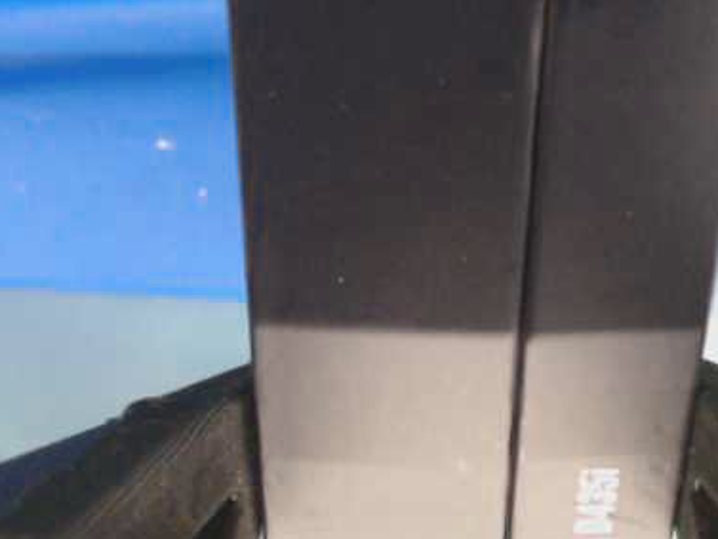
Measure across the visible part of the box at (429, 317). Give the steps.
Real size ≈ 5.1 cm
Opposite edges: (252, 317), (707, 317)
Size in the image = 707 - 252 = 455 px
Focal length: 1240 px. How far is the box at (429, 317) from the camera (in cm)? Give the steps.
Depth = focal length × real size / size in the image = 1240 × 5.1 / 455 = 13.9 cm
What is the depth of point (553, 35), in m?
0.120
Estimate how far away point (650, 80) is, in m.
0.123
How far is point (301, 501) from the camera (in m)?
0.153
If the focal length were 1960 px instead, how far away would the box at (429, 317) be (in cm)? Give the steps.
Depth = focal length × real size / size in the image = 1960 × 5.1 / 455 = 22.0 cm
